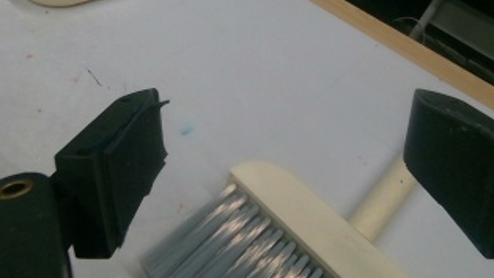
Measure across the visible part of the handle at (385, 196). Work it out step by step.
Actual span ≈ 2.1 cm
Opposite edges: (374, 188), (399, 207)
Span in the image = √((399 − 374)² + (207 − 188)²) = 31 px
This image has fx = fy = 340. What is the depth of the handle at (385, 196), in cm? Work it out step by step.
Distance = focal length × actual span ÷ span in the image = 340 × 2.1 ÷ 31 = 23.0 cm
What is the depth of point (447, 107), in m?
0.086
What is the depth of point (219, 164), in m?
0.236
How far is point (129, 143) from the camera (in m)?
0.078
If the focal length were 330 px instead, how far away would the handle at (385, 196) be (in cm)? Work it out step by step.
Distance = focal length × actual span ÷ span in the image = 330 × 2.1 ÷ 31 = 22.4 cm
